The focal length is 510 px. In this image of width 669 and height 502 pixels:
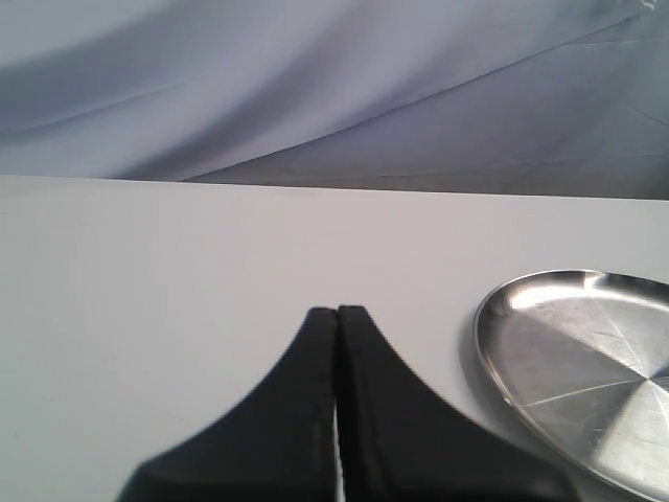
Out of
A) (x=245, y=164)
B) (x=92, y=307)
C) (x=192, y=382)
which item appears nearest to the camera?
(x=192, y=382)

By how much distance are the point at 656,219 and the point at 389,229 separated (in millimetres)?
322

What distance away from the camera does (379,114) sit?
84.9cm

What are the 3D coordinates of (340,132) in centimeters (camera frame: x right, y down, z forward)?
(1.3, -16.0, 86.3)

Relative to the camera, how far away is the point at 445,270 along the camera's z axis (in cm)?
50.3

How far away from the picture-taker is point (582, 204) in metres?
0.638

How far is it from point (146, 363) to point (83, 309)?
0.096m

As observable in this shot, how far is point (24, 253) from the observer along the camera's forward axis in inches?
20.08

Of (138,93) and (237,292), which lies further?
(138,93)

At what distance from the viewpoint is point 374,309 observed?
438 millimetres

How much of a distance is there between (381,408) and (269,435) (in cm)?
1.7

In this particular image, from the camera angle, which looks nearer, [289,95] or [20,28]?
[20,28]

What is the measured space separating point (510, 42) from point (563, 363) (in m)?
0.582

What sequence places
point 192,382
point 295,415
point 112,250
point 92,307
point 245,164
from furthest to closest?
point 245,164 → point 112,250 → point 92,307 → point 192,382 → point 295,415

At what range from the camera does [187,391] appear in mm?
363

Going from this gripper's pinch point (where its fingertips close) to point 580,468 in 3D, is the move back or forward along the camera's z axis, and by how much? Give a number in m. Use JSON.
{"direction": "forward", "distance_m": 0.187}

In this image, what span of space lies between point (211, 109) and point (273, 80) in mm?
104

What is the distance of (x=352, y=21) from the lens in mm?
753

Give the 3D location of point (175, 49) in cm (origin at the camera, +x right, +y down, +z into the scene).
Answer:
(-22.0, -24.9, 72.6)

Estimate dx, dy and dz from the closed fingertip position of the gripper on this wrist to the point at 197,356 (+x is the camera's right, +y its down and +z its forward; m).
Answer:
(-0.105, 0.066, 0.273)

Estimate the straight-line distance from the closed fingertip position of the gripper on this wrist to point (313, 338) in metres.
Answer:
0.023

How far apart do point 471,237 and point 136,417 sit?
37.2 centimetres

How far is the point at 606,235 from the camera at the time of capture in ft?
1.884

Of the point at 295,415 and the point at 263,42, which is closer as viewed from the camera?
the point at 295,415

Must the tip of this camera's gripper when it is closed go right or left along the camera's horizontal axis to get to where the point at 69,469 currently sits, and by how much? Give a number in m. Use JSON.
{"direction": "left", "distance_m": 0.160}

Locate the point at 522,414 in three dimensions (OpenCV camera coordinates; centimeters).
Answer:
(12.1, 12.0, 33.2)

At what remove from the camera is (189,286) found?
1.546 feet
